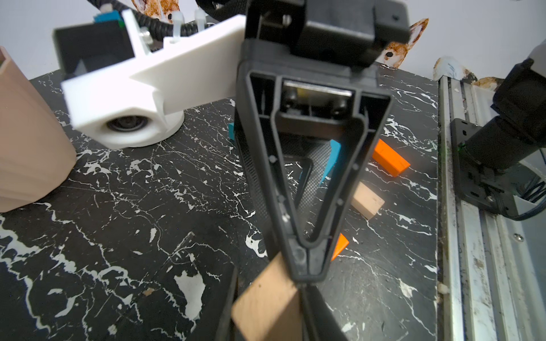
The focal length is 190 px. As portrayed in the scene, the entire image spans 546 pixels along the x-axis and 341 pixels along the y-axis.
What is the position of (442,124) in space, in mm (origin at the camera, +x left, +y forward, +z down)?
(-352, 382, -77)

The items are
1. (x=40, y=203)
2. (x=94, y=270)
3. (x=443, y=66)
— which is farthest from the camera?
(x=443, y=66)

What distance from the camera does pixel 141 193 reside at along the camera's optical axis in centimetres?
24.2

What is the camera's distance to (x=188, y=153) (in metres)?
0.285

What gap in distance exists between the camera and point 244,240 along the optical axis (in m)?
0.219

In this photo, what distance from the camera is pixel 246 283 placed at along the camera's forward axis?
19.4cm

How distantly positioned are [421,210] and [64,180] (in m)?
0.469

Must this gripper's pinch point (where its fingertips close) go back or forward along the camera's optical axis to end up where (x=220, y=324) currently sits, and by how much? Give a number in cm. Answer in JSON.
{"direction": "back", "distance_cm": 3.6}

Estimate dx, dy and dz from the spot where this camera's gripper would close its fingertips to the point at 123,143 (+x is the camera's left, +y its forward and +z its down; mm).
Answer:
(72, 0, -61)

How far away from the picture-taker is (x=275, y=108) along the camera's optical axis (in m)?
0.076

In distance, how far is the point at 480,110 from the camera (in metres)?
0.412

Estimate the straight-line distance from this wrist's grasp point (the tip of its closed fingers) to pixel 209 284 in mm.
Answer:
127

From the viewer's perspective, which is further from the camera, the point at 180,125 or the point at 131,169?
the point at 180,125

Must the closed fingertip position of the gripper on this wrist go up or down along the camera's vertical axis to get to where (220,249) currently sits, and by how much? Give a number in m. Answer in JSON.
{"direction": "down", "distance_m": 0.036}

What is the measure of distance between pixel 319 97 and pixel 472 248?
0.999 ft

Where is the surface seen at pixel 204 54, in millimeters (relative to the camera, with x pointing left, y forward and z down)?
(30, 92, -50)

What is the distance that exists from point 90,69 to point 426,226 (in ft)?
1.159

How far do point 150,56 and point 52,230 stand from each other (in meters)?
0.244

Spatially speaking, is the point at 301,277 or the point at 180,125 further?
the point at 180,125

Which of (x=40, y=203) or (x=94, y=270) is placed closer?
(x=94, y=270)

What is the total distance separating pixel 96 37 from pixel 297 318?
156 mm

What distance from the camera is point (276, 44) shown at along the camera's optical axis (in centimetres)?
7.8

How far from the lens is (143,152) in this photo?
279 millimetres

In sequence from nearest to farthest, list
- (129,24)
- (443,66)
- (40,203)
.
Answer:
1. (129,24)
2. (40,203)
3. (443,66)

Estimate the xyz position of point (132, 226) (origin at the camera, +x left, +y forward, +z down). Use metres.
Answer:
(0.152, 0.217, 0.065)

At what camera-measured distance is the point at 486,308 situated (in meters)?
0.200

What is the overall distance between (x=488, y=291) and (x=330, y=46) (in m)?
0.308
